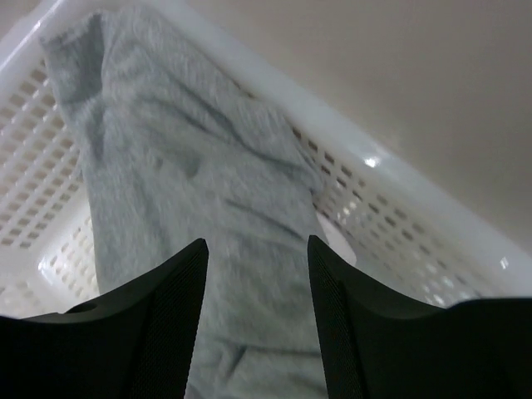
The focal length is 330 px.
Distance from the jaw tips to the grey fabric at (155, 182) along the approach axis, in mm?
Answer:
73mm.
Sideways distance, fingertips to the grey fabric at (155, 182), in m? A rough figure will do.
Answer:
Left 0.07m.
